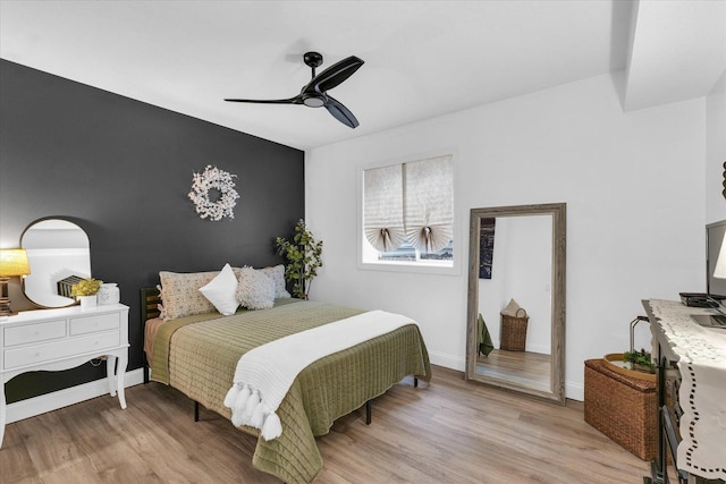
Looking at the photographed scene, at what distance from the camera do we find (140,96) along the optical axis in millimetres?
3201

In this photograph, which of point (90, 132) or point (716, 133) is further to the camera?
point (90, 132)

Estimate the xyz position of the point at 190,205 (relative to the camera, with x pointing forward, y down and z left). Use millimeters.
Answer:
(3709, -394, 1879)

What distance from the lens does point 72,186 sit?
289cm

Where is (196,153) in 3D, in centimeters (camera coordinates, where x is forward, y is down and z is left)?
(375, -97, 182)

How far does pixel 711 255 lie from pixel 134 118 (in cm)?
473

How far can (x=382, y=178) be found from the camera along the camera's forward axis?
165 inches

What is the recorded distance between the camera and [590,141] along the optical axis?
2836 millimetres

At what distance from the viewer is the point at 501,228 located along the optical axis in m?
3.23

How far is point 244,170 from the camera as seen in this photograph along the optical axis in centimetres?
421

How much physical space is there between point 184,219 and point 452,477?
11.1 ft

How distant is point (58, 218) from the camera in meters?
2.81

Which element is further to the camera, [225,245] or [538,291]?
[225,245]

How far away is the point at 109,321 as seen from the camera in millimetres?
2695

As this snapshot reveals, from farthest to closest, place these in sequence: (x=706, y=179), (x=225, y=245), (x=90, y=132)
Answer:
(x=225, y=245) → (x=90, y=132) → (x=706, y=179)

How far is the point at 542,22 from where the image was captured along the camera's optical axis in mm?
2123

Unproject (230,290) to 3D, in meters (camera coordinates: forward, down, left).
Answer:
(3.38, 0.48, 1.31)

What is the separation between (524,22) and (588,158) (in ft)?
4.31

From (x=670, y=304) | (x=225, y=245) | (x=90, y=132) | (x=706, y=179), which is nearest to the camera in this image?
(x=670, y=304)

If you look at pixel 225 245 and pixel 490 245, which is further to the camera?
pixel 225 245

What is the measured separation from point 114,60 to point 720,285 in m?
4.34

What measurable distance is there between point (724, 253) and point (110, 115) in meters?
4.35

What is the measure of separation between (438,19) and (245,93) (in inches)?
71.9
